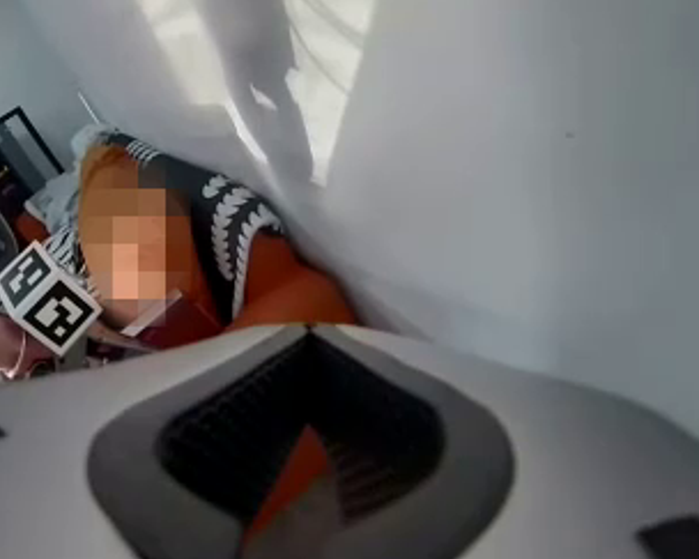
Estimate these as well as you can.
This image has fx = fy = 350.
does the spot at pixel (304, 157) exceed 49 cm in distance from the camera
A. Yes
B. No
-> B
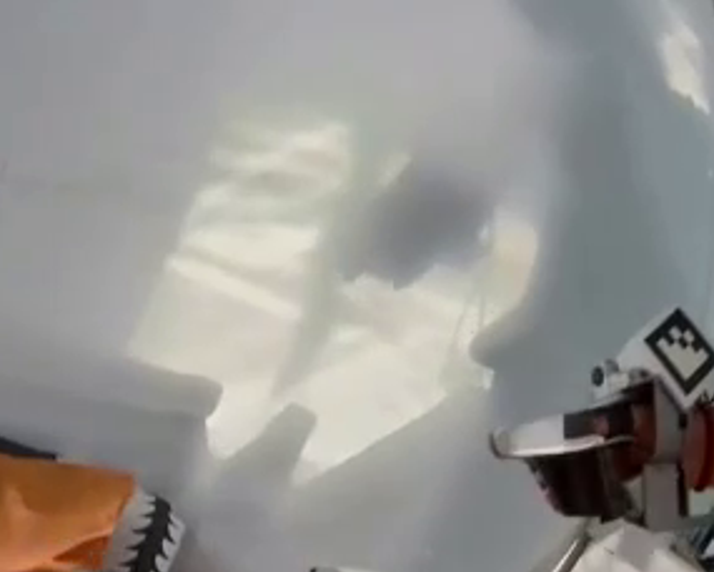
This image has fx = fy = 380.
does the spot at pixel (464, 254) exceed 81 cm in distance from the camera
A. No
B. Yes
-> A
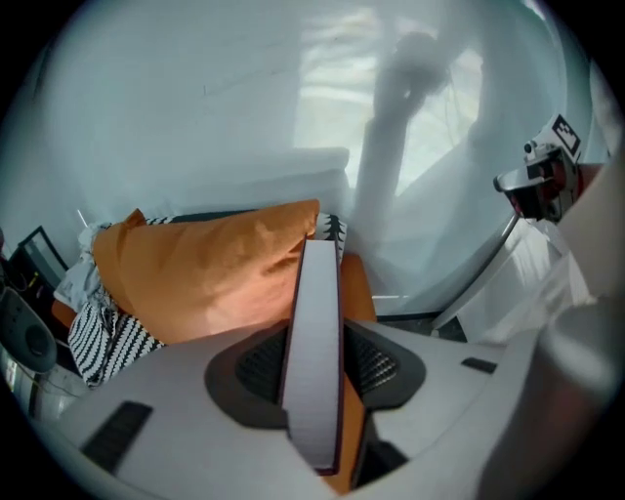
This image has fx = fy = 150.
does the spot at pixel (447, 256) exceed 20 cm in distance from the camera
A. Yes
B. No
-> A
